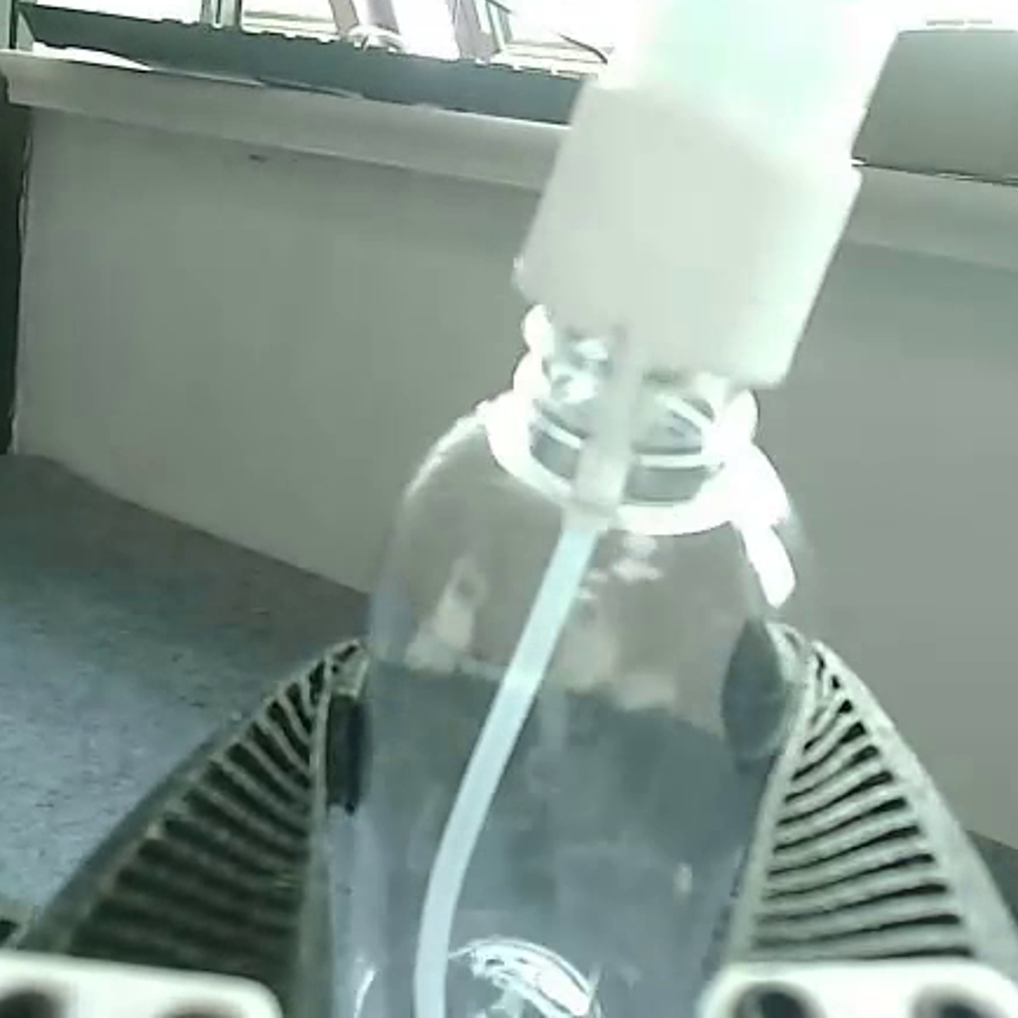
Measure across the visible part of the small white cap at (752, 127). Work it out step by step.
Real size: about 2.4 cm
Endpoints: (607, 73), (850, 165)
Size in pixels = sqrt((850 - 607)^2 + (165 - 73)^2) = 260 px
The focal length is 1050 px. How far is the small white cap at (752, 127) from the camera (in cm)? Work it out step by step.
Distance from the camera = focal length * real size / size in pixels = 1050 * 2.4 / 260 = 9.7 cm
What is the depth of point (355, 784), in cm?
11.4
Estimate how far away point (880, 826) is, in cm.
9.5
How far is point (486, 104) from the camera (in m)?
0.541
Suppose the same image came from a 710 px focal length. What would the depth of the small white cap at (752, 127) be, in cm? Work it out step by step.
Distance from the camera = focal length * real size / size in pixels = 710 * 2.4 / 260 = 6.6 cm
